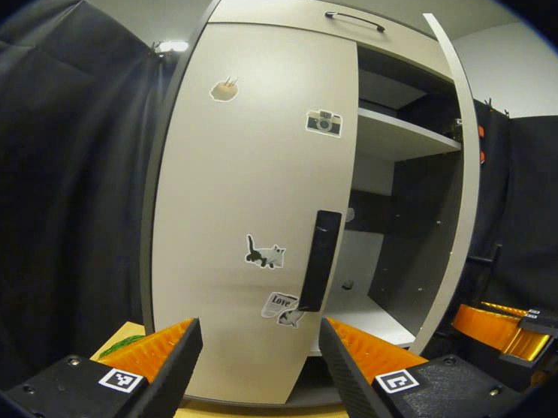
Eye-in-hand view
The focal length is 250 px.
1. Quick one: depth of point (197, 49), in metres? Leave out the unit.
0.271
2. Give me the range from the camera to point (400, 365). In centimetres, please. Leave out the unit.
7.6
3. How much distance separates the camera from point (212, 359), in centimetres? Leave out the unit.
30.6
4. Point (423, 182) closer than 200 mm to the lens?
Nope
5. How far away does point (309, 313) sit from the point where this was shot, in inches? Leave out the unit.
12.2
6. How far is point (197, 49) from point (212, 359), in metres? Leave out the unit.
0.551
